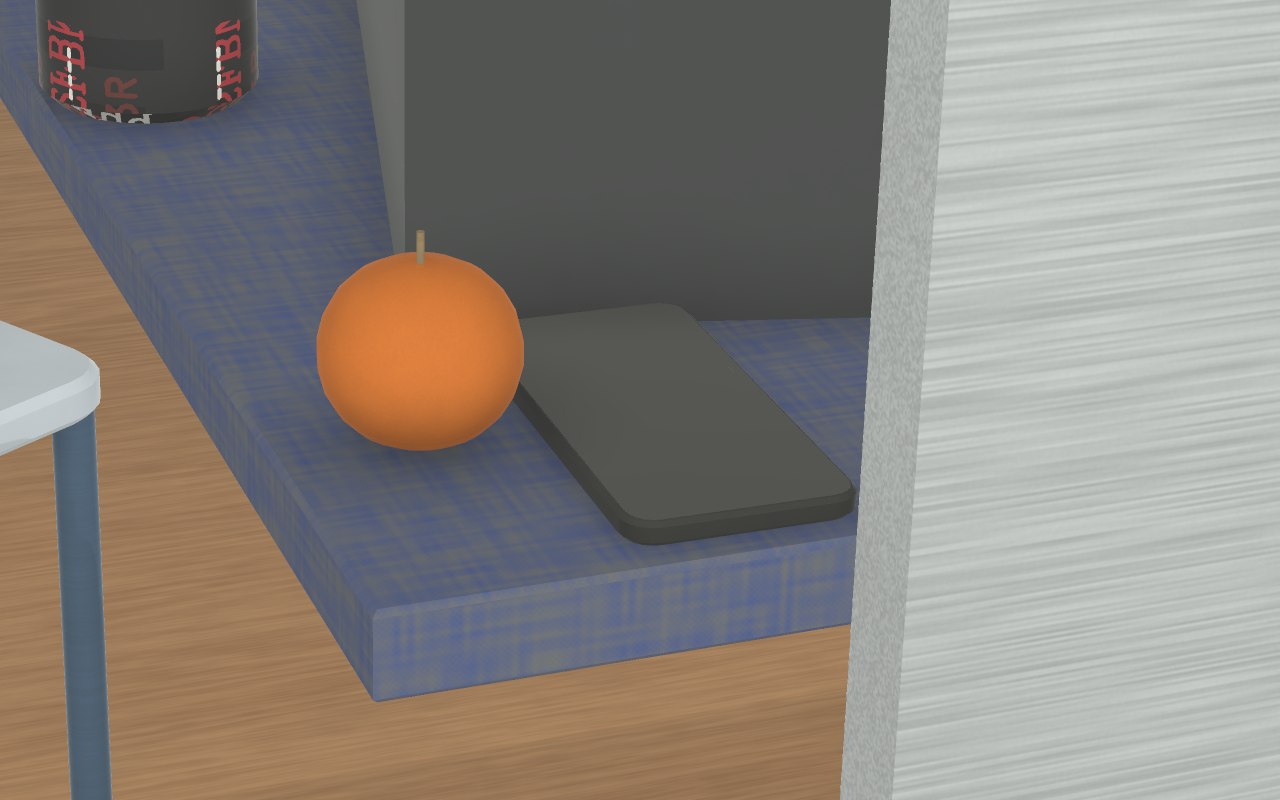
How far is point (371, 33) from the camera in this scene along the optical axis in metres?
1.274

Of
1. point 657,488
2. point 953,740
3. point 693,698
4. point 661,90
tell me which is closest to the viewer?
point 953,740

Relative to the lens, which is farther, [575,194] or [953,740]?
[575,194]

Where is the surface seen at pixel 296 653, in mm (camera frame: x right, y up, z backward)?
(-285, -210, -2668)

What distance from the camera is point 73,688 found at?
7.020 ft

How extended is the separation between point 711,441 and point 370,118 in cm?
33.5

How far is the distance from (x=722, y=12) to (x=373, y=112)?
26.0cm

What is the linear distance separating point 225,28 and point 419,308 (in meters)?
0.328

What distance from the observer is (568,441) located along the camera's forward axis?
987 mm

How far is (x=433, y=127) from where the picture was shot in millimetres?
1055

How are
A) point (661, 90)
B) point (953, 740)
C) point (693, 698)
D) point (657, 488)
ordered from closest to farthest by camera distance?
point (953, 740), point (657, 488), point (661, 90), point (693, 698)

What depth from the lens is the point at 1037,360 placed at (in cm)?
52.7

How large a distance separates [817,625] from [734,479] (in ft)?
0.165

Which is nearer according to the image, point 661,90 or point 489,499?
point 489,499

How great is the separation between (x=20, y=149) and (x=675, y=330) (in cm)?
278.0

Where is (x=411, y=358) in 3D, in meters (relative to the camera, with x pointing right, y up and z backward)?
(-0.068, 0.012, -0.961)

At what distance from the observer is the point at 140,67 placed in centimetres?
124.4

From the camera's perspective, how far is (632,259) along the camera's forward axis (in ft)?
3.555

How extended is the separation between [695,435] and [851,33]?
15.7 centimetres

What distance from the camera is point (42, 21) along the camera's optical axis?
1259 millimetres

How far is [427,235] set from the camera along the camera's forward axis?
1.071 meters

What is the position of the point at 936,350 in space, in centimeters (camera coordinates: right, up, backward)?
(4.8, 0.8, -51.9)
